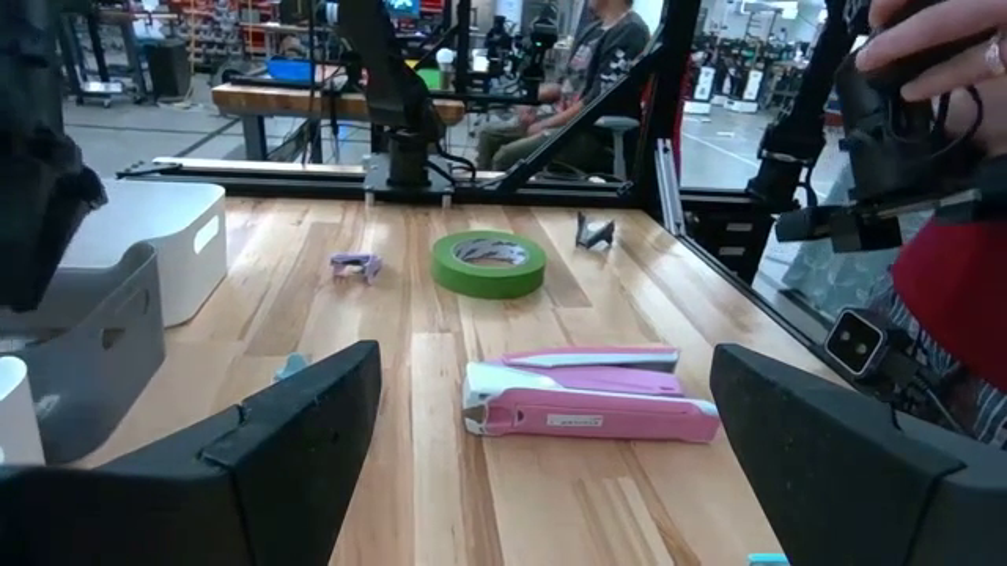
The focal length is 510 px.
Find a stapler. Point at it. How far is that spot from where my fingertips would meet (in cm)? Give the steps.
Where the fingertips would meet: pixel (554, 376), depth ~ 11.0 cm
Stapler: pixel (568, 392), depth ~ 33.0 cm
Forward = object depth - fingertip depth = 33.0 - 11.0 = 22.0 cm
Right of the fingertips ~ 3.0 cm
Down from the fingertips ~ 4.9 cm
Straight-line distance = sqrt(forward**2 + right**2 + down**2) = sqrt(22.0**2 + 3.0**2 + 4.9**2) = 22.7 cm
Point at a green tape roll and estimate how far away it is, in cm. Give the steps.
Location: (509, 280)
Opposite edges: (431, 264), (545, 264)
Size in the image = 545 - 431 = 114 px
Actual size ~ 11.7 cm
Depth = focal length * actual size / size in the image = 510 * 11.7 / 114 = 52.3 cm
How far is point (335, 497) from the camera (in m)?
0.083
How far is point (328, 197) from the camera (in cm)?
73.1
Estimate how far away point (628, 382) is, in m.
0.355
